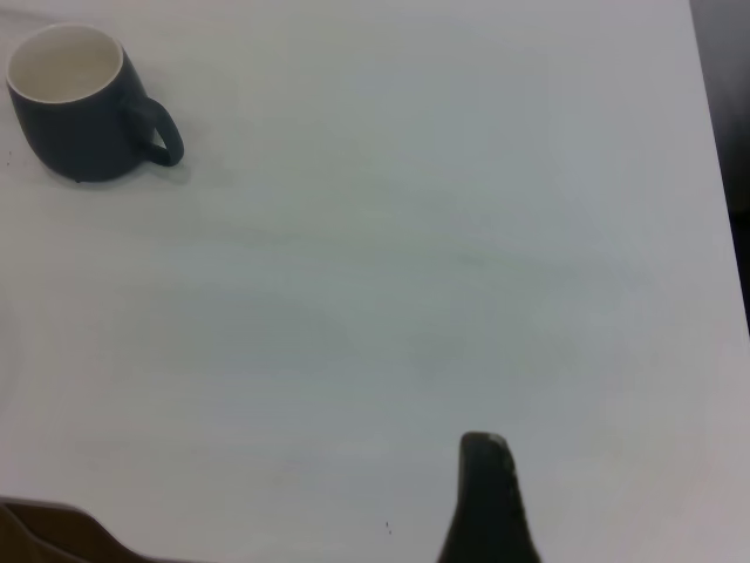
Question: Teleop here, how wide is the grey cup so I can set the jaws? (Unit: inches) No need to be exact.
Answer: 4

Question: How far back from the lens is the grey cup? (Unit: inches) No need to be exact.
Answer: 19

